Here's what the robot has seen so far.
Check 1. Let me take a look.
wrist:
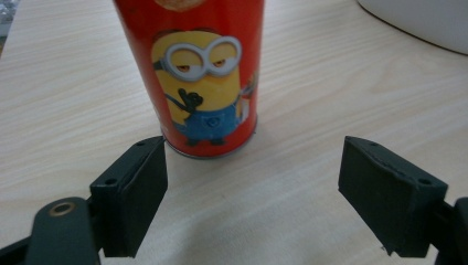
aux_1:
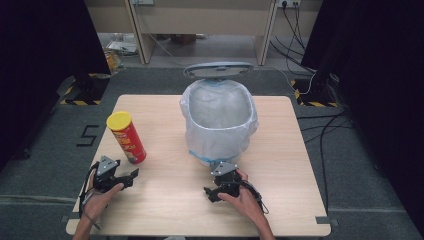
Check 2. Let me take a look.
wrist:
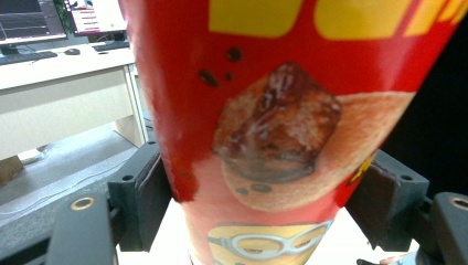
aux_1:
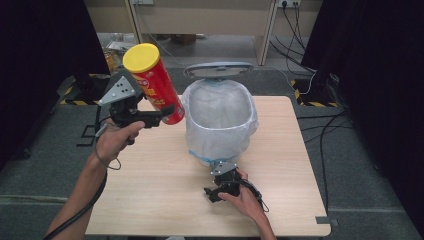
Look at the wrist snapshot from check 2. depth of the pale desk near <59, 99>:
1343mm.
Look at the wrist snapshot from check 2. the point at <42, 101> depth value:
1282mm.
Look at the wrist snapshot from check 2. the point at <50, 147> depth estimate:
1948mm.
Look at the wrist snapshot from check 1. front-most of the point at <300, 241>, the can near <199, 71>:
The can near <199, 71>.
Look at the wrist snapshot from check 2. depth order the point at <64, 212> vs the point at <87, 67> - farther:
The point at <87, 67>.
